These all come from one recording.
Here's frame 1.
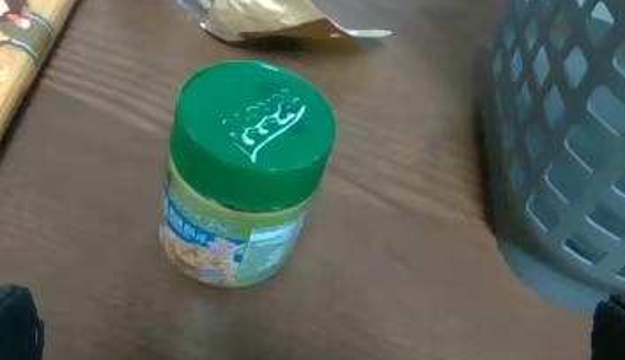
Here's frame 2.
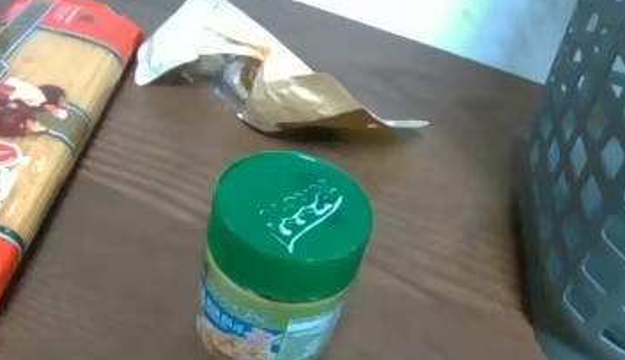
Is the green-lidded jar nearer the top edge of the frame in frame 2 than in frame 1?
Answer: No
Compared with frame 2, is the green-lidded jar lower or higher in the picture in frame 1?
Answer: Higher
